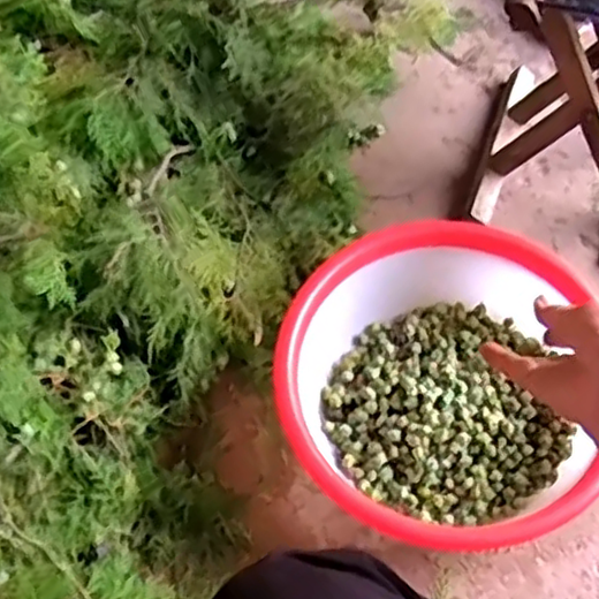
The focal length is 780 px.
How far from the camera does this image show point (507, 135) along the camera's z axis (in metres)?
1.12

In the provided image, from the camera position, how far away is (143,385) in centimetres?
86.6

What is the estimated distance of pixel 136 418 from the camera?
85.5 centimetres

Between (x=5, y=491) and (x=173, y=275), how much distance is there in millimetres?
273

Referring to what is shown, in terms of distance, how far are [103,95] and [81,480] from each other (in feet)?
1.47

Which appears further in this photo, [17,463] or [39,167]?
[39,167]

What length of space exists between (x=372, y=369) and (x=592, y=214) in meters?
0.41

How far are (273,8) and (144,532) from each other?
0.81 meters

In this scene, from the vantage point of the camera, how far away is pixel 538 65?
3.954ft

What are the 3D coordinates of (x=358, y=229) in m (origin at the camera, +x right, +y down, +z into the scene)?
(0.081, -0.091, 1.052)

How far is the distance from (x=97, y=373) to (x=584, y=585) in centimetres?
55.8

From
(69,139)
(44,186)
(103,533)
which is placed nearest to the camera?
(103,533)

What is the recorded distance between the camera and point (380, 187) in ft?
3.59

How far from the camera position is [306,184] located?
3.450ft

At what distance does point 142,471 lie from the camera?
832 millimetres

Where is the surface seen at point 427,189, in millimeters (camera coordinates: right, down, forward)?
(180, -151, 1093)

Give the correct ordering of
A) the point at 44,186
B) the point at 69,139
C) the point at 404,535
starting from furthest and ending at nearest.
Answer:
the point at 69,139, the point at 44,186, the point at 404,535

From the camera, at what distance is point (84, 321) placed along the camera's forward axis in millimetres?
835

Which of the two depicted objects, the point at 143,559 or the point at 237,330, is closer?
the point at 143,559

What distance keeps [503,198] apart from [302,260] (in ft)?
1.01

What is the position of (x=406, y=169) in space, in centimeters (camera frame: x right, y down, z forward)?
(15.1, -17.9, 110.6)

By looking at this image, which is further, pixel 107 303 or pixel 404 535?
pixel 107 303

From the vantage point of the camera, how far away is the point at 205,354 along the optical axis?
891mm
